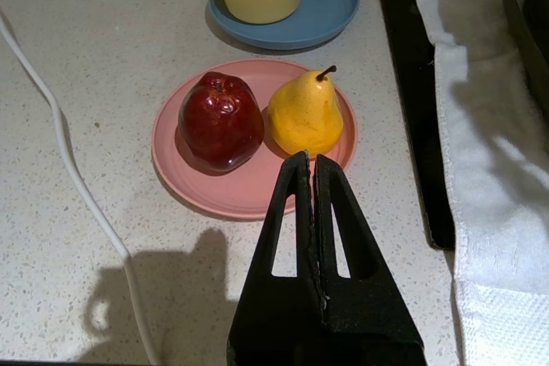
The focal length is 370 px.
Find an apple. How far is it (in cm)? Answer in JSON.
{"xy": [221, 125], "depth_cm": 30.5}
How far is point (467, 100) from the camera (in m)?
0.415
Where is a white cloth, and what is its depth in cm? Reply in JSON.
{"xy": [543, 216], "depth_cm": 33.0}
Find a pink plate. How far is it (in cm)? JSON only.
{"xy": [233, 194], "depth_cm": 35.2}
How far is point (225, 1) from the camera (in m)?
0.485
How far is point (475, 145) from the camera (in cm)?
38.1
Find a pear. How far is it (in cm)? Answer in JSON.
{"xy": [304, 112], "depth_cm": 32.0}
